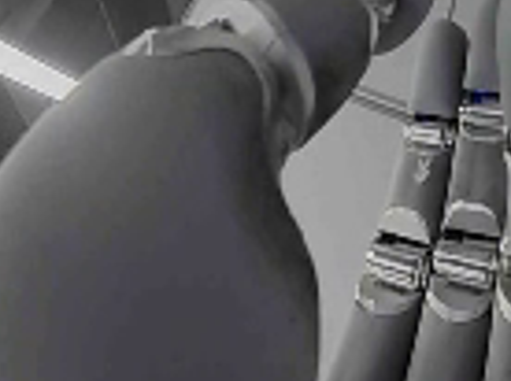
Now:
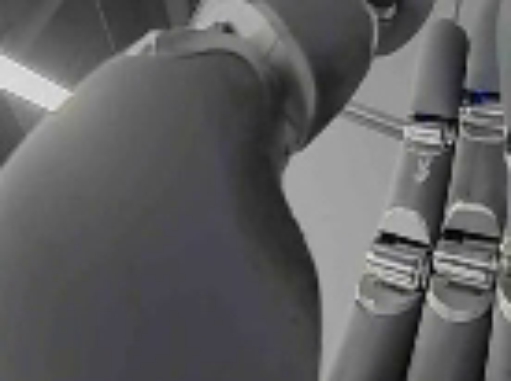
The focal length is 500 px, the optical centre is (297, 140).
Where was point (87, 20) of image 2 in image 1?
[85, 6]
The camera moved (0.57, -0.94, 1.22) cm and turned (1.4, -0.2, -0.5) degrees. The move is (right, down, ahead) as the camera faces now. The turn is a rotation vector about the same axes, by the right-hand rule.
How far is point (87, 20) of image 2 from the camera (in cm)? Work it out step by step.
Match in image 1: (85, 6)
Lens distortion: too large to triangulate
Depth by eye ≈ 283.6 cm
